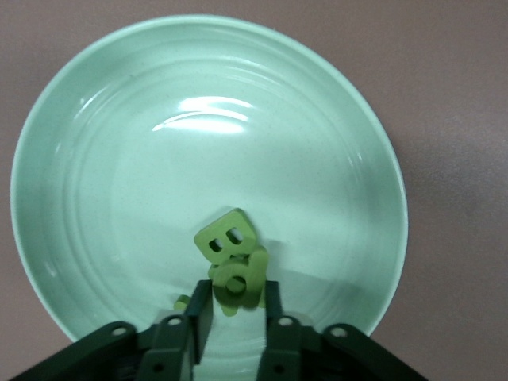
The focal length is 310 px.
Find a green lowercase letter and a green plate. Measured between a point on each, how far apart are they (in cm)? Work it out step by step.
Green lowercase letter: at (243, 282), depth ≈ 14.7 cm
Green plate: at (95, 158), depth ≈ 16.8 cm
Gap in the image plane ≈ 10.3 cm
Depth gap = 16.8 − 14.7 = 2.1 cm
Total distance = √(gap in the image plane² + depth gap²) = √(10.3² + 2.1²) = 10.5 cm
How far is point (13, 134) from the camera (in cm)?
18.1
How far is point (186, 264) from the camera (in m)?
0.181
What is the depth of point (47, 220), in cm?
16.9
